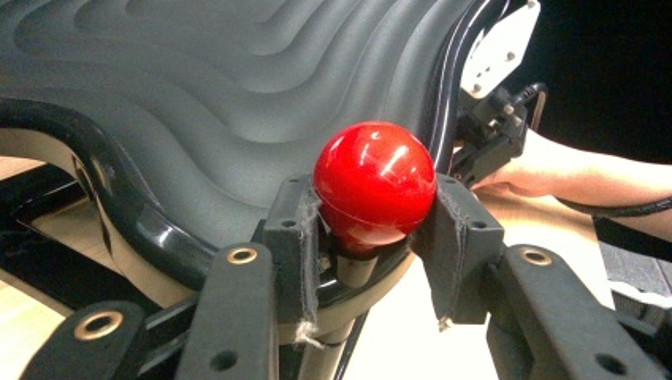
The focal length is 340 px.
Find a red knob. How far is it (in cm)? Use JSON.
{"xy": [376, 186], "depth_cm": 8.4}
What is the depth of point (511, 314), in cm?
6.7
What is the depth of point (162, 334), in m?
0.063
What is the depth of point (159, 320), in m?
0.063
